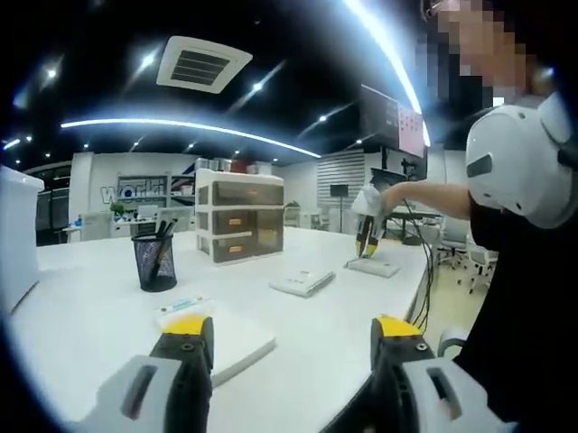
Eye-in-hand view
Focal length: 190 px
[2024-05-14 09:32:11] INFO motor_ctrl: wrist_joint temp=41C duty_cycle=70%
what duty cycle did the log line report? 70%
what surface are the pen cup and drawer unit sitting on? a white tabletop
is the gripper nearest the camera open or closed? It's open, with a wide gap between the two fingers.
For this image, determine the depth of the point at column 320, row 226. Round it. 476 centimeters.
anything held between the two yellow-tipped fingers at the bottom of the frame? no, nothing held
